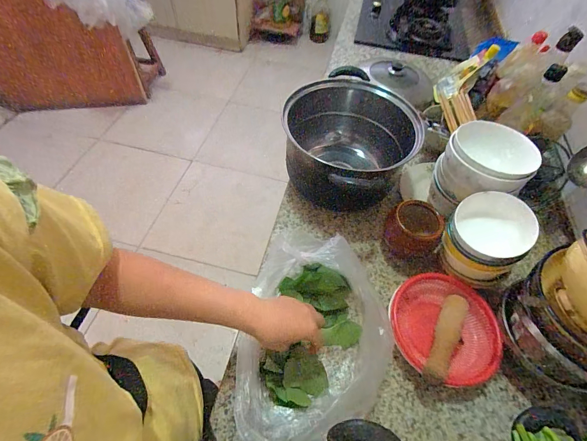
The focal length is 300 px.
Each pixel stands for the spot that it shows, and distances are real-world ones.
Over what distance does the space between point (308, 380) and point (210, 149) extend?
183.7 cm

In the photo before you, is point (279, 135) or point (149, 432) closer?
point (149, 432)

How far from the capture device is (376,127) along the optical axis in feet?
2.421

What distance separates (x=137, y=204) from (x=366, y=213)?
3.993ft

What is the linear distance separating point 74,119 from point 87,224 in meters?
2.233

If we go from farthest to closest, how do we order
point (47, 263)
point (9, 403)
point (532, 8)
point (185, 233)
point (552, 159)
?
point (185, 233) > point (532, 8) > point (552, 159) > point (47, 263) > point (9, 403)

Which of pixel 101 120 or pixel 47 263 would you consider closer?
pixel 47 263

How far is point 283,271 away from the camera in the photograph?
50.8 centimetres

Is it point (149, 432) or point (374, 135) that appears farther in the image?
point (374, 135)

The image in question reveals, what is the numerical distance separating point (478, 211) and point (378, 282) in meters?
0.218

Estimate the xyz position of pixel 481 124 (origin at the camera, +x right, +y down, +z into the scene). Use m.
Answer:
(0.352, -0.180, 0.560)

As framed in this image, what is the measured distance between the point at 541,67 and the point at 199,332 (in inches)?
54.32

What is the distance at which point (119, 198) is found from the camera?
1445mm

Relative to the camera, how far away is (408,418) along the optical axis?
468 millimetres

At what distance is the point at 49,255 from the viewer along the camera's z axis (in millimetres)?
233

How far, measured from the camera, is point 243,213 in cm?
184.5

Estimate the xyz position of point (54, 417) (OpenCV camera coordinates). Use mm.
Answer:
(-156, 128, 195)

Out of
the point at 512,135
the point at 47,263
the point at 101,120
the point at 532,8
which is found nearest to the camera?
the point at 47,263

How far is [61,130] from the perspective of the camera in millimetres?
1976

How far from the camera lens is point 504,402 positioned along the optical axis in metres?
0.494

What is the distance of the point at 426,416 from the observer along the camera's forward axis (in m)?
0.470

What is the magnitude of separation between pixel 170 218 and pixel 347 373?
5.067ft

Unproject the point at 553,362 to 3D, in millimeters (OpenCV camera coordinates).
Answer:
(386, 211, 444)
